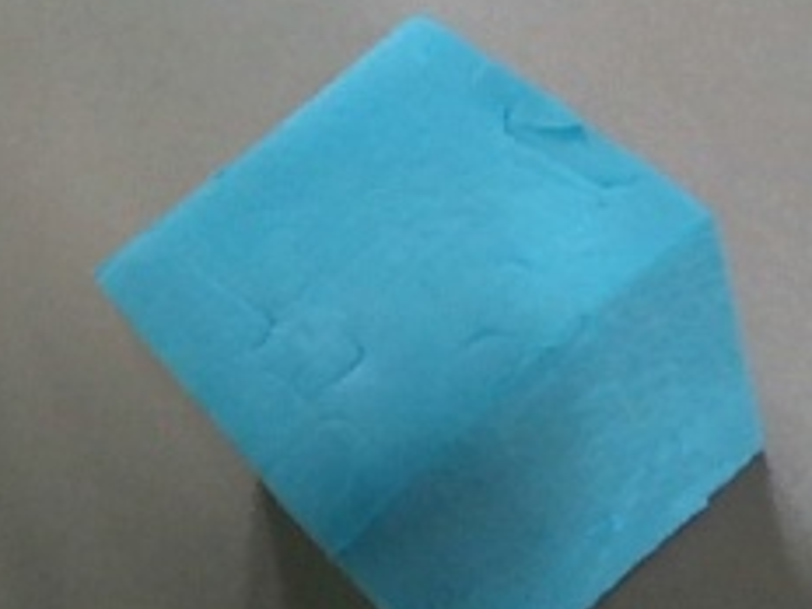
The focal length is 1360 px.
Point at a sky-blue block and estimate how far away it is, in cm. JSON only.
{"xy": [442, 306], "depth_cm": 16.5}
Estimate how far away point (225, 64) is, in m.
0.30
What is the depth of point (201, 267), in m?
0.18
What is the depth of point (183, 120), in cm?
28.9
